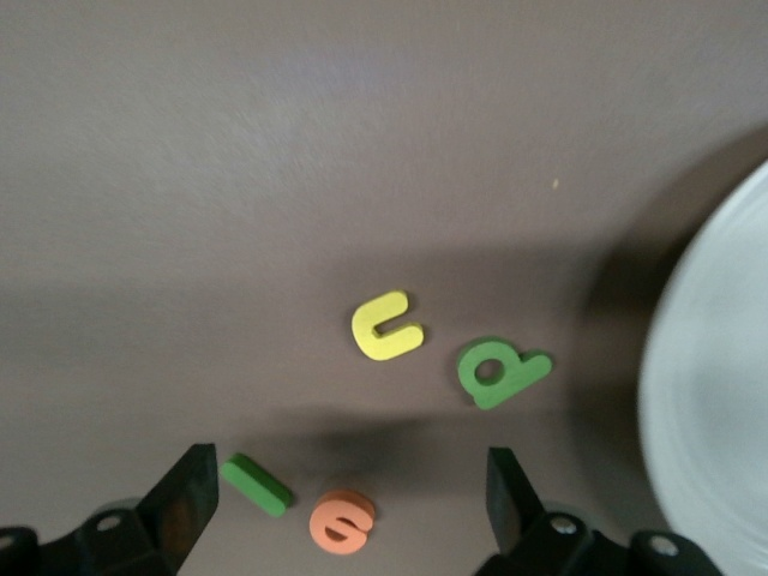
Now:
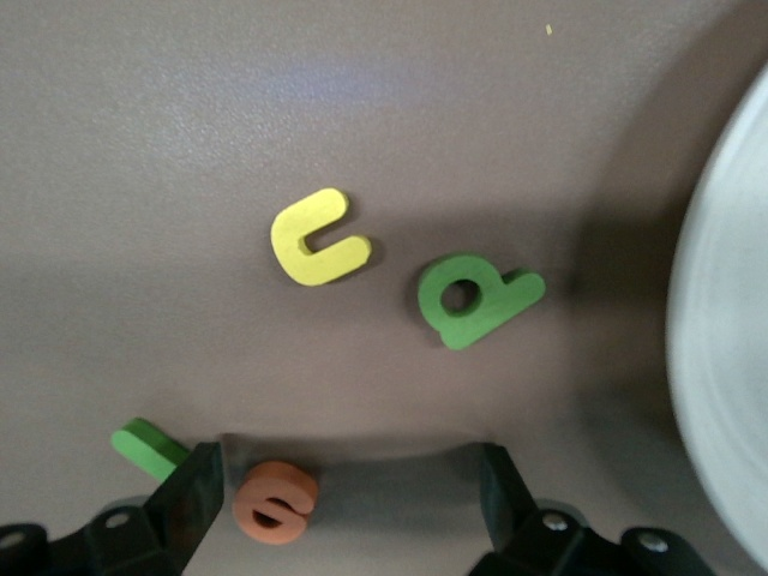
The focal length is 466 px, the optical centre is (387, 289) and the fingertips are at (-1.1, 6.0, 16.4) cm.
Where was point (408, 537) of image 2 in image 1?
[444, 549]
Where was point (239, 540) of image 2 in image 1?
[314, 551]
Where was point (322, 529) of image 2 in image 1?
[378, 542]
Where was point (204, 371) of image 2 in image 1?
[292, 418]
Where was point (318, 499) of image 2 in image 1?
[376, 519]
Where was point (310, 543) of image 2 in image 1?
[368, 553]
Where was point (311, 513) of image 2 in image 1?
[370, 529]
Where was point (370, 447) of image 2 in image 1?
[416, 479]
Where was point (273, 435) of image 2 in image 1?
[342, 467]
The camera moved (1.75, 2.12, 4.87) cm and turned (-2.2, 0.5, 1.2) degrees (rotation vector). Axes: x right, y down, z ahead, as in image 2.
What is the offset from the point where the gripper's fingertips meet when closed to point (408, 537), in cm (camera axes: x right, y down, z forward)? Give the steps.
Same point in image 1: (444, 549)
Lens distortion: small
With the camera's turn undone = (444, 549) rotated by (2.2, -0.5, -1.2) degrees = (444, 525)
Disparity in x = 444 - 408 = 36 px
Pixels from centre = 444 - 387 = 57 px
Depth = (focal length × move right - pixels from centre × move ahead) / disparity = (466 × 1.75 - 57 × 4.87) / 36 = (815.5 - 277.59) / 36 = 537.91 / 36 = 14.9 cm
Right of the camera = (x - centre x) × depth / focal length = (408 - 387) × 14.9 / 466 = 0.7 cm
Down from the camera = (y - centre y) × depth / focal length = (537 - 289) × 14.9 / 466 = 7.9 cm
Offset = (right, down, depth) - fingertips = (0.7, 7.9, 14.9) - (-1.1, 6.0, 16.4) = (1.8, 1.9, -1.5) cm
Between the fingers? no
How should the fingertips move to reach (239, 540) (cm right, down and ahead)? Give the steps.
Same point in image 1: (314, 551)
Lens distortion: small
With the camera's turn undone = (314, 551) rotated by (2.2, -0.5, -1.2) degrees = (317, 530)
Disparity in x = 317 - 239 = 78 px
Pixels from centre = 317 - 387 = -70 px
Depth = (focal length × move right - pixels from centre × move ahead) / disparity = (466 × 1.75 - (-70) × 4.87) / 78 = (815.5 - (-340.9)) / 78 = 1156.4 / 78 = 14.8 cm
Right of the camera = (x - centre x) × depth / focal length = (239 - 387) × 14.8 / 466 = -4.7 cm
Down from the camera = (y - centre y) × depth / focal length = (540 - 289) × 14.8 / 466 = 8.0 cm
Offset = (right, down, depth) - fingertips = (-4.7, 8.0, 14.8) - (-1.1, 6.0, 16.4) = (-3.6, 2.0, -1.6) cm
Between the fingers? no
